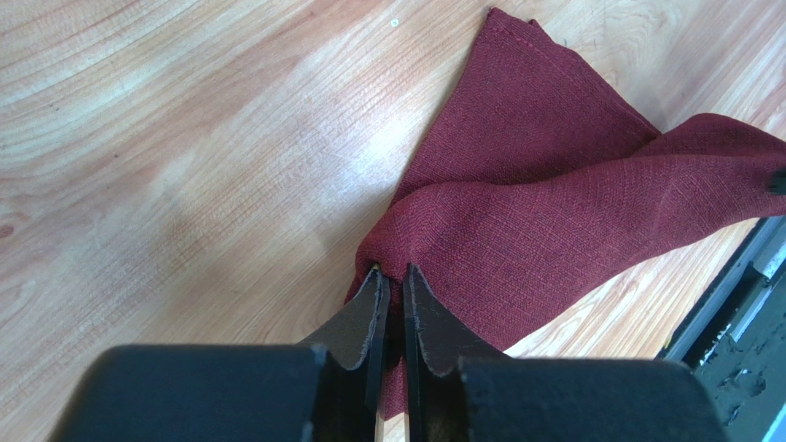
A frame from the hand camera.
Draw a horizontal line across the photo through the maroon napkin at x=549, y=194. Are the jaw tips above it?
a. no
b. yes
a
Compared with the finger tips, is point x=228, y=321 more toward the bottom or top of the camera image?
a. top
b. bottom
b
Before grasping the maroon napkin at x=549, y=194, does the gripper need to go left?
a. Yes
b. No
b
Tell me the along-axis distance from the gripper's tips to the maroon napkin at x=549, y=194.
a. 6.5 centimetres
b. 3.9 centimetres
b
